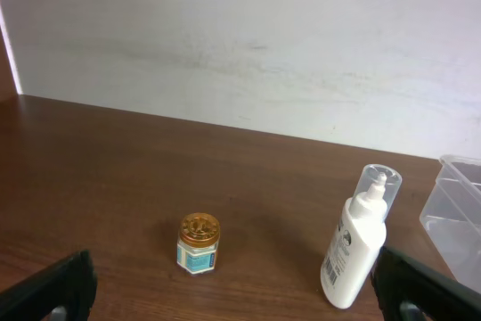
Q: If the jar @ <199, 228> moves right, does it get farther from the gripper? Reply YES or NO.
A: NO
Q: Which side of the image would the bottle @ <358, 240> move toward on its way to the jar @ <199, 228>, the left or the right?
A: left
